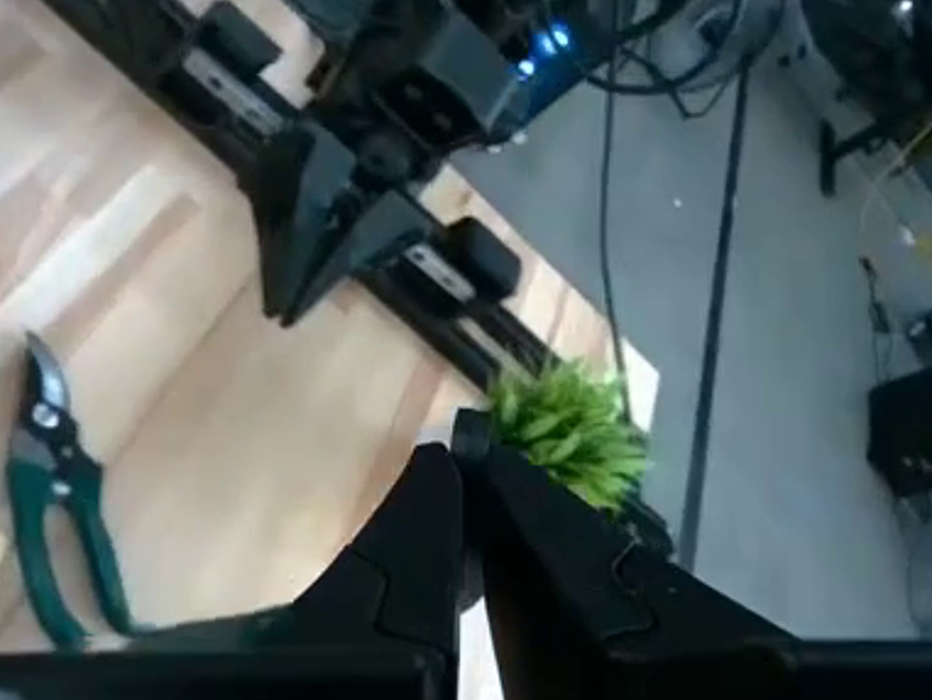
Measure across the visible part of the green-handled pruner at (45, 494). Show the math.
True size ≈ 4.4 cm
Opposite edges: (11, 505), (101, 479)
Size in pixels = √((101 − 11)² + (505 − 479)²) = 94 px
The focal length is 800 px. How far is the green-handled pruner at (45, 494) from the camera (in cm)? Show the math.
Depth = focal length × true size / size in pixels = 800 × 4.4 / 94 = 37.4 cm
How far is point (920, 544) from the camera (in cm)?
308.7
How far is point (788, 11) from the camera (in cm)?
407.8
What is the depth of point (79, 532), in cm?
40.0
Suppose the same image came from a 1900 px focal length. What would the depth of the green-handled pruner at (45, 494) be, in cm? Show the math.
Depth = focal length × true size / size in pixels = 1900 × 4.4 / 94 = 88.9 cm
